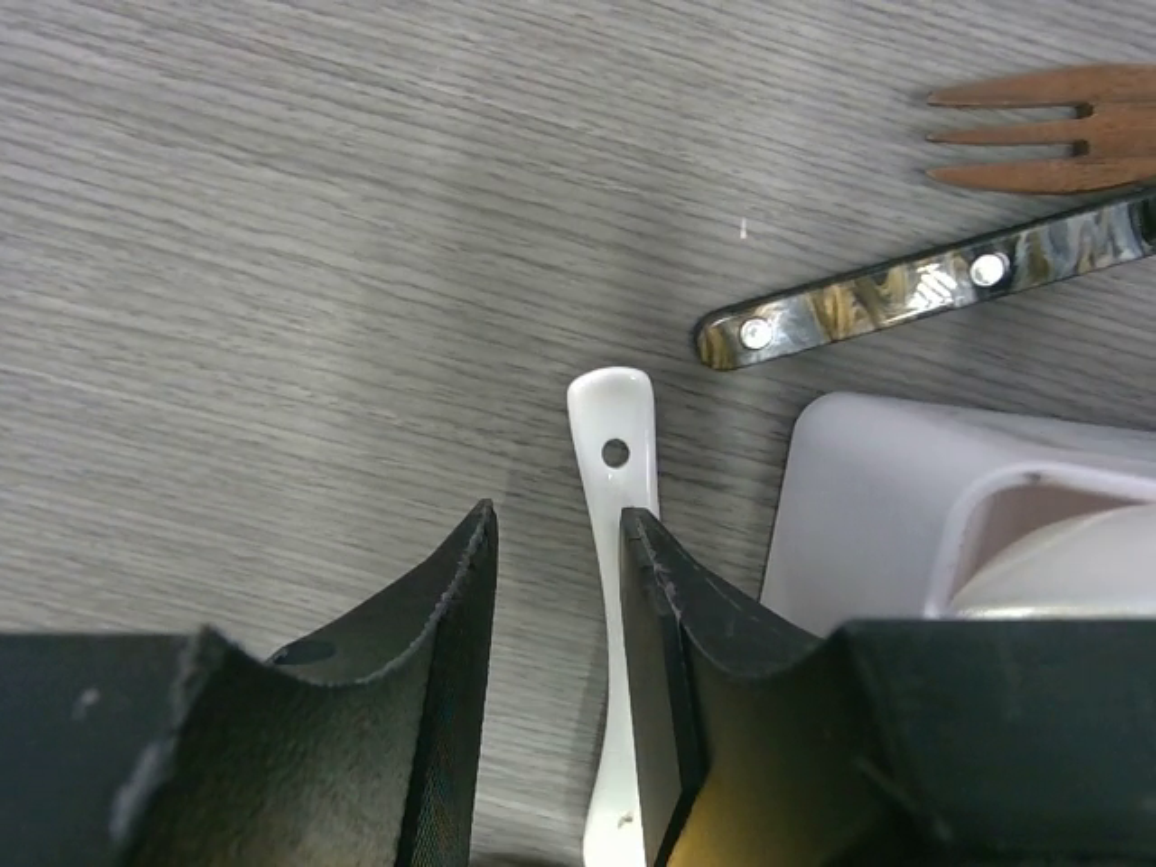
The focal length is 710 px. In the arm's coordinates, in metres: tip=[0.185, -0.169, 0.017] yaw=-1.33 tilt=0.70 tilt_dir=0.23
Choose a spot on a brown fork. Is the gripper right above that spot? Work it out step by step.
Brown fork: pixel (1109, 134)
Spot straight below the gripper: (563, 513)
Offset right in the image: about 0.107 m
Offset up in the image: about 0.079 m
Image right, in the arm's axes = (cos(yaw), sin(yaw)) = (cos(-1.33), sin(-1.33)) = (0.238, -0.971)
Image up, in the arm's axes = (-sin(yaw), cos(yaw)) = (0.971, 0.238)
Move = offset right * image right + offset up * image up = 0.107 * (0.238, -0.971) + 0.079 * (0.971, 0.238) = (0.102, -0.085) m
Target = tip + move = (0.185, -0.169) + (0.102, -0.085) = (0.287, -0.254) m
Distance to move = sqrt(0.102^2 + (-0.085)^2) = 0.133 m
Lined up (within 0.02 m)? 0.133 >= 0.02, so no
